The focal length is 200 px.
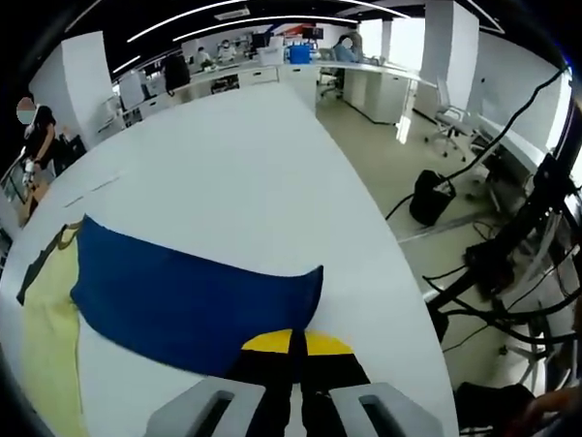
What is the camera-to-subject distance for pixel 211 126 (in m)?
0.44

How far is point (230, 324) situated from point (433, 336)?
165mm

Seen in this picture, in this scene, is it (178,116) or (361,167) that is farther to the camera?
(361,167)

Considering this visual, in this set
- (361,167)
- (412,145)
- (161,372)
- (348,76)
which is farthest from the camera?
(348,76)

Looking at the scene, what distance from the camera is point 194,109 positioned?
61.1 cm

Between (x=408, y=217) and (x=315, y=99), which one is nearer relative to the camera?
(x=408, y=217)

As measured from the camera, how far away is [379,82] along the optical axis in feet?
6.32

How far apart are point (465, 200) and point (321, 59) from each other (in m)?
2.39

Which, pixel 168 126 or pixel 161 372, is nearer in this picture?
pixel 161 372

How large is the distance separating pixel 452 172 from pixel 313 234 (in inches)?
88.09

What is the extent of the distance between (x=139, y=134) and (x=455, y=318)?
167.6 cm

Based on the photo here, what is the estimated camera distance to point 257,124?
40.6 centimetres

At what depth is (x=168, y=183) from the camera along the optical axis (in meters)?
0.29

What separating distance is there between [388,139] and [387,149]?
0.923ft

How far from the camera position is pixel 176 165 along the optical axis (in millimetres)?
323

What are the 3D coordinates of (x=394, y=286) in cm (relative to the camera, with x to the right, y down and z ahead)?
(9.2, 5.9, 15.8)

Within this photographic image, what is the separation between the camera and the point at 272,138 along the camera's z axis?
1.152 ft

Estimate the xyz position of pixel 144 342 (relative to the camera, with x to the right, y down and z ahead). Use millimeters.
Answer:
(-117, 95, 109)

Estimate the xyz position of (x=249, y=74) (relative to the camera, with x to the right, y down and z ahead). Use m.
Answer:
(-0.425, -1.483, 1.685)

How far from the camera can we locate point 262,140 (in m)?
0.35

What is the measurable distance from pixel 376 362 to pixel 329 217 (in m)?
0.15

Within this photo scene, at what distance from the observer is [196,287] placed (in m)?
0.15

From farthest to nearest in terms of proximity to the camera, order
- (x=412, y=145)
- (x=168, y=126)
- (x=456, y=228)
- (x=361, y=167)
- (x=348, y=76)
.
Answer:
(x=348, y=76), (x=412, y=145), (x=361, y=167), (x=456, y=228), (x=168, y=126)
